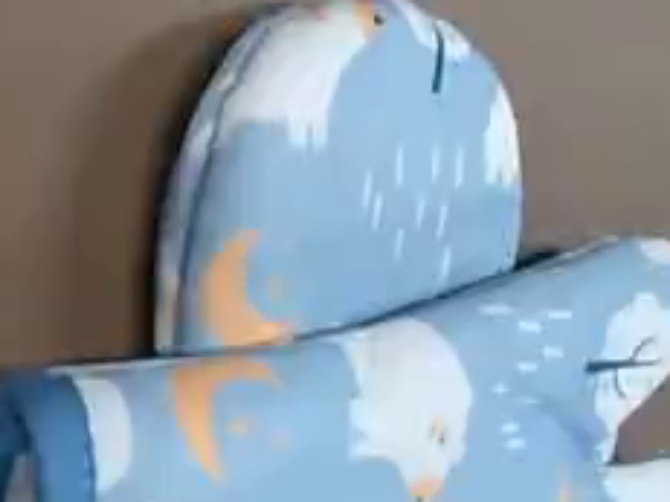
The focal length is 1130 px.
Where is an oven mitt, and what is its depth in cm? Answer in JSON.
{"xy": [346, 192], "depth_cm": 22.5}
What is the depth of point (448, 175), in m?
0.250
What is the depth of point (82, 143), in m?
0.208
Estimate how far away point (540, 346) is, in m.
0.254
